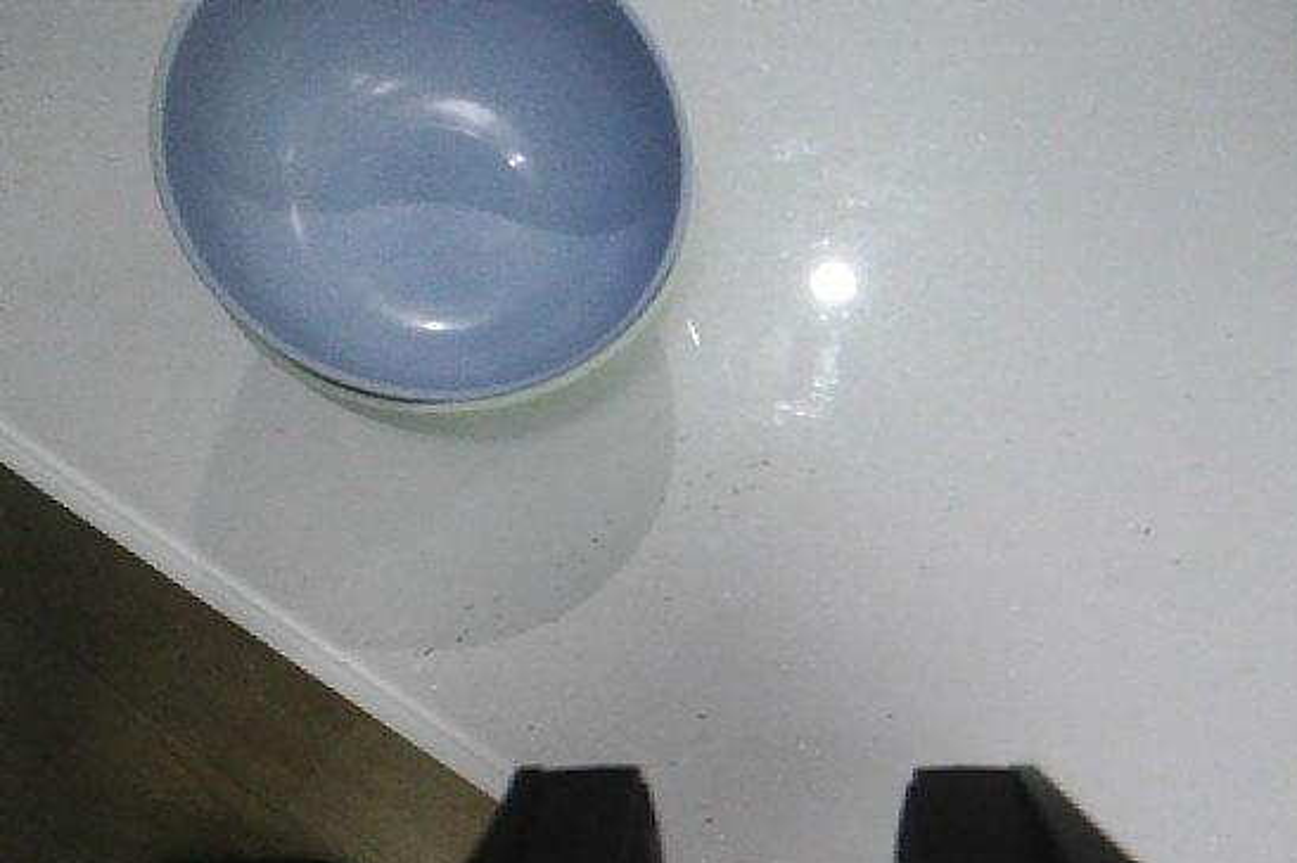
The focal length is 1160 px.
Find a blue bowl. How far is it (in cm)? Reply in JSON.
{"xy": [430, 195], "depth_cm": 36.0}
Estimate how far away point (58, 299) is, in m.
0.374
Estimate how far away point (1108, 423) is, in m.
0.370
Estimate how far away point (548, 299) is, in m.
0.357
